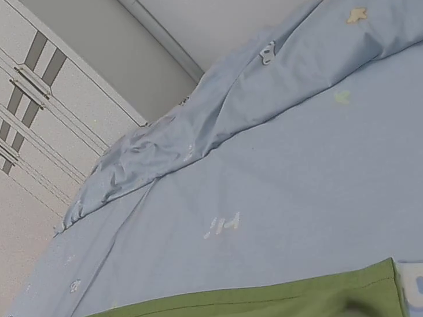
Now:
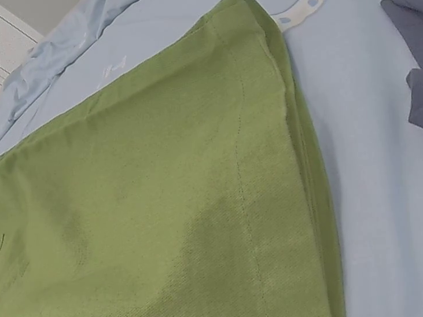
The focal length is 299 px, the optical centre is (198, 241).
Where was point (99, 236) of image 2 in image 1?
out of view
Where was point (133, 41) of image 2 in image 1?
[248, 194]
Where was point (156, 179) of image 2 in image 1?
out of view
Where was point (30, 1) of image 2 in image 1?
[135, 83]
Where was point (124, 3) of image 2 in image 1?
[234, 129]
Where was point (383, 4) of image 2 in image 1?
out of view
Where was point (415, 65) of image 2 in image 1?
out of view
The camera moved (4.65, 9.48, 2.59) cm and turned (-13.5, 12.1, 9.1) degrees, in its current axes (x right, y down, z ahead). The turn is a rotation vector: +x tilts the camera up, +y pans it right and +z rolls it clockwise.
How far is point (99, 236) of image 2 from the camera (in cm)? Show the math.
In image 1: out of view, so can't triangulate
Estimated depth ≈ 15.5 cm
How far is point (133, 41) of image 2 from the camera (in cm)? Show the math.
In image 1: (248, 194)
Lens distortion: too large to triangulate
Estimated depth ≈ 31.0 cm
